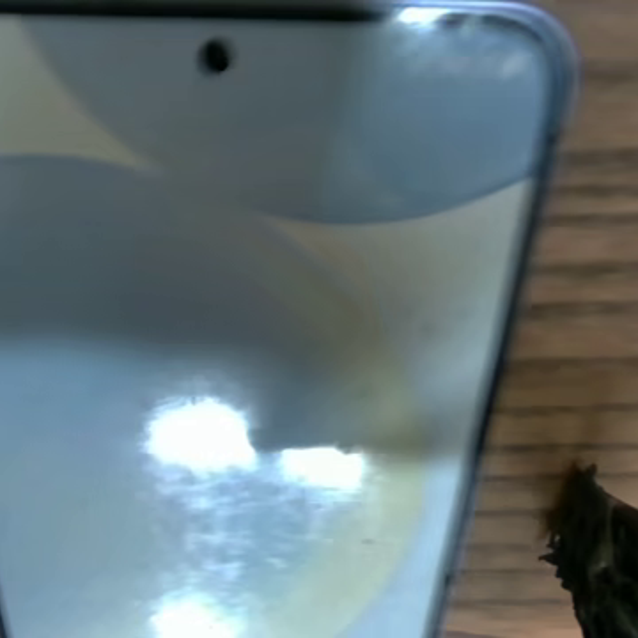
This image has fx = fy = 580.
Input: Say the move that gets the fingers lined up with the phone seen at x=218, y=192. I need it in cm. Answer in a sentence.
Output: The move is 0.3 cm to the left and 5.6 cm up.
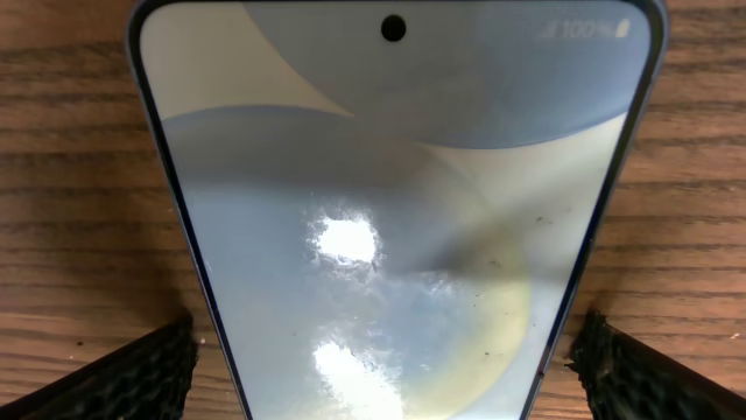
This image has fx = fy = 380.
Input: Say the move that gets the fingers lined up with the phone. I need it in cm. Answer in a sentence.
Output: The move is 0.5 cm to the right and 5.5 cm up.
